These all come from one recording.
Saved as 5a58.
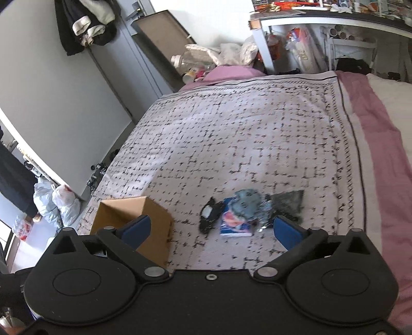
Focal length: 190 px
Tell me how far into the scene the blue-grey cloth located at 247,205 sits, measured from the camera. The range from the camera to the blue-grey cloth located at 247,205 is 30.4 cm.
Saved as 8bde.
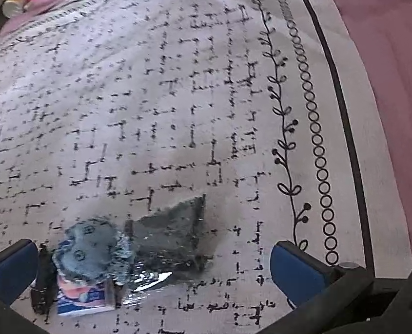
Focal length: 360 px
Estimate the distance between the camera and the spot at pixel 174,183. The camera sees the spot at pixel 174,183 at a depth of 33.0 cm.
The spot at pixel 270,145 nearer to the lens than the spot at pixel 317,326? no
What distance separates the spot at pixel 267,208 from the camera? The distance between the lens and the spot at pixel 267,208 is 28.9 cm.
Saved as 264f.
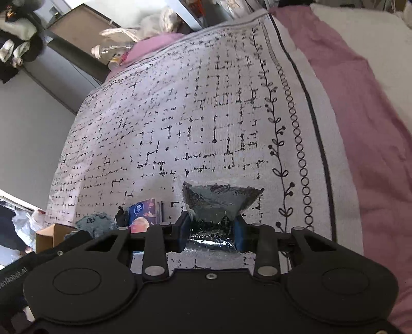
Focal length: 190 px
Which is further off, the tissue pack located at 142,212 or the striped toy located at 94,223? Between the tissue pack located at 142,212 and the striped toy located at 94,223, the object deeper in the scene is the tissue pack.
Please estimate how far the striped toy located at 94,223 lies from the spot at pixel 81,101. The striped toy located at 94,223 and the spot at pixel 81,101 sit about 164.4 cm from each other.
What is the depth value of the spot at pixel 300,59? The distance between the lens and the spot at pixel 300,59 is 28.3 cm.
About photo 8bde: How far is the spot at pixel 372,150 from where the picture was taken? The photo places the spot at pixel 372,150 at a depth of 28.3 cm.
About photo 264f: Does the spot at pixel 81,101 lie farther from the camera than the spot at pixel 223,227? yes
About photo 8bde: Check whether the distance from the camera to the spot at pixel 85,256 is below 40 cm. yes
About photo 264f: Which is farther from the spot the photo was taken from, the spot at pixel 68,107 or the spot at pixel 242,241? Of the spot at pixel 68,107 and the spot at pixel 242,241, the camera is farther from the spot at pixel 68,107.
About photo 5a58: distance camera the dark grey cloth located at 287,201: The distance between the lens and the dark grey cloth located at 287,201 is 29.3 cm.
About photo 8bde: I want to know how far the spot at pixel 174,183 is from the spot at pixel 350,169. A straight line from the spot at pixel 174,183 to the spot at pixel 350,169 would be 15.5 cm long.
